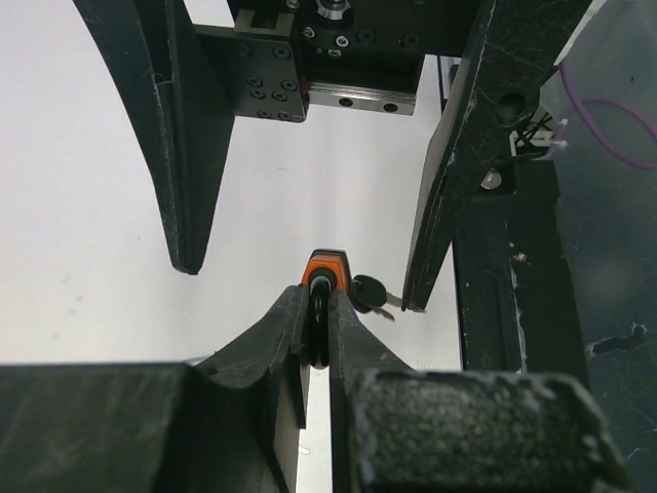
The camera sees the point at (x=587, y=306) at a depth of 45.9 cm.
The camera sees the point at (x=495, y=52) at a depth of 10.6 cm.
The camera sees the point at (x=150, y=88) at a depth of 12.8 cm.
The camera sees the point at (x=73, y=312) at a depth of 45.9 cm.
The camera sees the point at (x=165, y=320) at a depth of 45.6 cm.
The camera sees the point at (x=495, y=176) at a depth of 50.6 cm.
